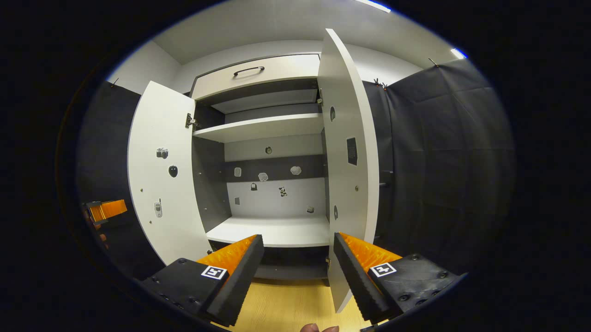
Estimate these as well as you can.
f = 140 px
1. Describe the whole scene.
A white and dark grey cabinet stands with both doors wide open, showing empty shelves and a closed drawer above them. Small dark and grey patches are scattered over the doors and back panel, and black fabric hangs to the side. Two black and orange gripper fingers with square printed markers reach in from the bottom, above a light wood-coloured surface.
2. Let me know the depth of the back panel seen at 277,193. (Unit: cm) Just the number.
64.9
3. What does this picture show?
A fisheye view of a gripper with black and orange fingers in front of an open, empty white and grey cabinet.
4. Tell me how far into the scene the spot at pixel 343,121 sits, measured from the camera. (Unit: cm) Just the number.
20.5
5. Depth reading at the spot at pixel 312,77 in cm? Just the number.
30.4
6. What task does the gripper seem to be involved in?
It seems to be opening or closing the doors of a cabinet.
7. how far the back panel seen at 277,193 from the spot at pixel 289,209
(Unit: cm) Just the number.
10.3
